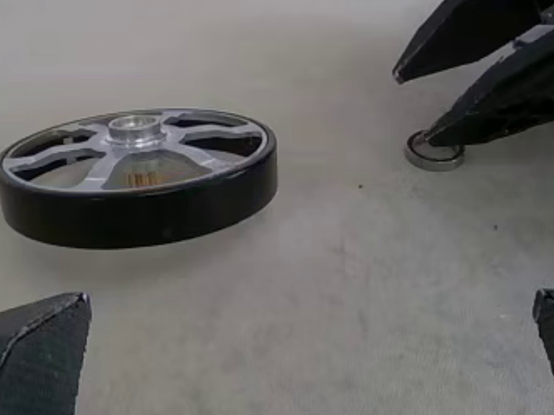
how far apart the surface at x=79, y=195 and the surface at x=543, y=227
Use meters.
0.133 meters
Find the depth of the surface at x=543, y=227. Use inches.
7.8 inches
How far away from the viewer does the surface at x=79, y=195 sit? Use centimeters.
16.7 centimeters
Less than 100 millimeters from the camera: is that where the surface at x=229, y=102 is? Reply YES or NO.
NO
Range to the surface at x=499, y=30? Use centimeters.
23.9 centimeters
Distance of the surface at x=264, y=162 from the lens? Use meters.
0.186 meters
